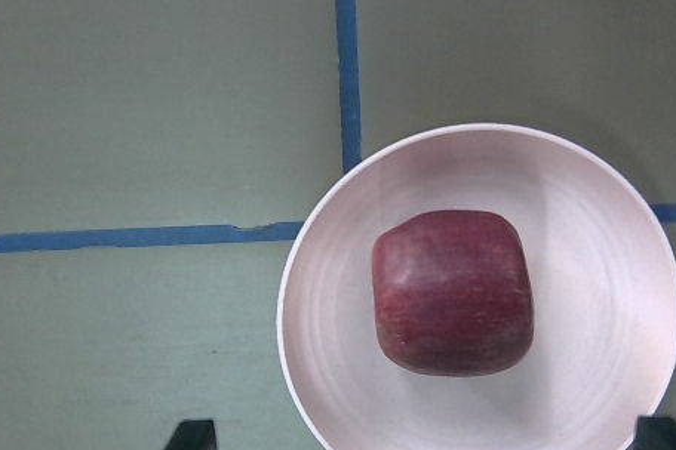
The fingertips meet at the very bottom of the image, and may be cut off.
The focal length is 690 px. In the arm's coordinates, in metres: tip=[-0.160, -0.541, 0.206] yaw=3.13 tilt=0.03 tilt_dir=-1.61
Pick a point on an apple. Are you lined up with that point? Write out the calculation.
Apple: pixel (448, 268)
Where the gripper would land: (408, 310)
Offset right in the image ≈ 0.016 m
Offset up in the image ≈ 0.016 m
Image right, in the arm's axes = (cos(yaw), sin(yaw)) = (cos(3.13), sin(3.13)) = (-1.000, 0.012)
Image up, in the arm's axes = (-sin(yaw), cos(yaw)) = (-0.012, -1.000)
Move = offset right · image right + offset up · image up = 0.016 · (-1.000, 0.012) + 0.016 · (-0.012, -1.000) = (-0.016, -0.016) m
Goal = tip + move = (-0.160, -0.541) + (-0.016, -0.016) = (-0.176, -0.557) m
Length of the move = √((-0.016)² + (-0.016)²) = 0.023 m
Lined up (within 0.02 m)? 0.023 ≥ 0.02, so no
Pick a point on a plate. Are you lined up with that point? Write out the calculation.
Plate: pixel (501, 441)
Where the gripper would land: (408, 310)
Offset right in the image ≈ 0.050 m
Offset up in the image ≈ -0.091 m
Image right, in the arm's axes = (cos(yaw), sin(yaw)) = (cos(3.13), sin(3.13)) = (-1.000, 0.012)
Image up, in the arm's axes = (-sin(yaw), cos(yaw)) = (-0.012, -1.000)
Move = offset right · image right + offset up · image up = 0.050 · (-1.000, 0.012) + (-0.091) · (-0.012, -1.000) = (-0.049, 0.092) m
Goal = tip + move = (-0.160, -0.541) + (-0.049, 0.092) = (-0.209, -0.449) m
Length of the move = √((-0.049)² + 0.092²) = 0.104 m
Lined up (within 0.02 m)? 0.104 ≥ 0.02, so no
